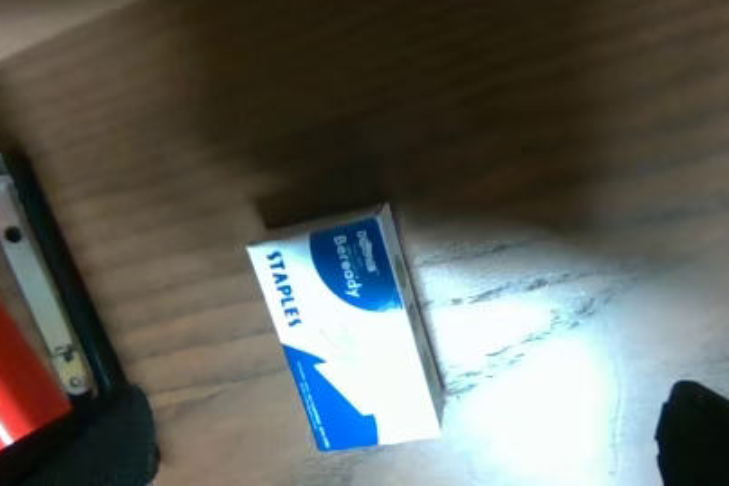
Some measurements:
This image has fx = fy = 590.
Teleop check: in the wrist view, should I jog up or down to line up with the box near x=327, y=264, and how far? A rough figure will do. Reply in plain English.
Measured in the wrist cam image, the box's vertical distance from the end effector's aim line is 1cm up.
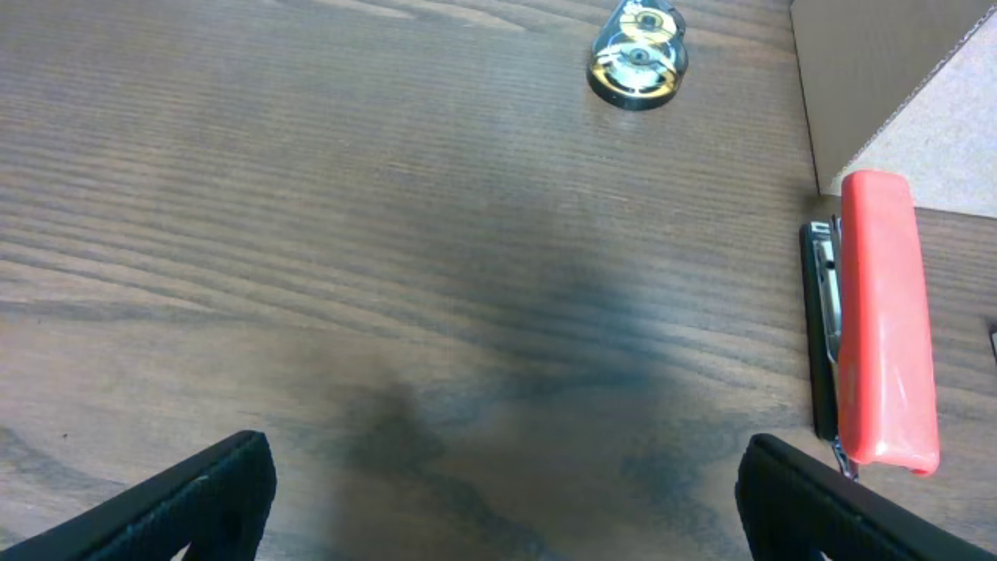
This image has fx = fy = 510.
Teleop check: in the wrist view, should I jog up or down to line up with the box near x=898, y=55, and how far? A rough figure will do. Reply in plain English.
Measured in the wrist cam image, the box's vertical distance from the end effector's aim line is 7cm up.
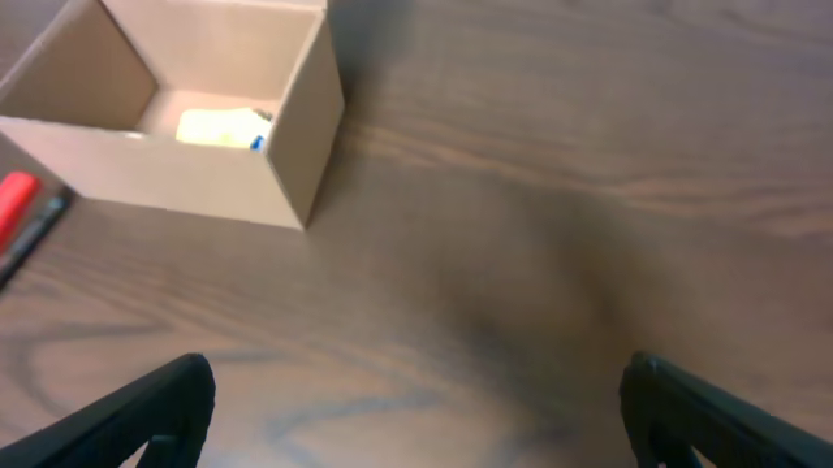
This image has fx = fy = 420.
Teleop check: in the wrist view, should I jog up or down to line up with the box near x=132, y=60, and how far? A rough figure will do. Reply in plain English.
Measured in the wrist cam image, the box's vertical distance from the end effector's aim line is 6cm up.
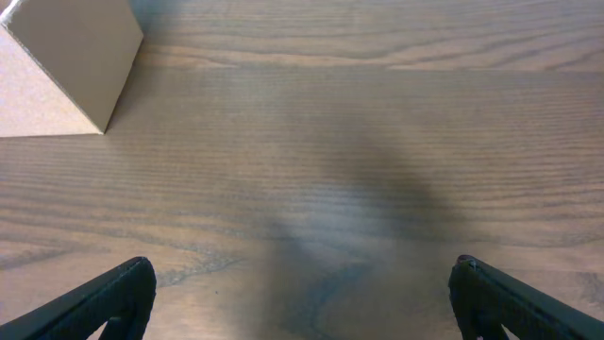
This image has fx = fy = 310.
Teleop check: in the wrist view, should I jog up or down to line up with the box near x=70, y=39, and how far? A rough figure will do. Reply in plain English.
Measured in the wrist cam image, the box's vertical distance from the end effector's aim line is 7cm up.
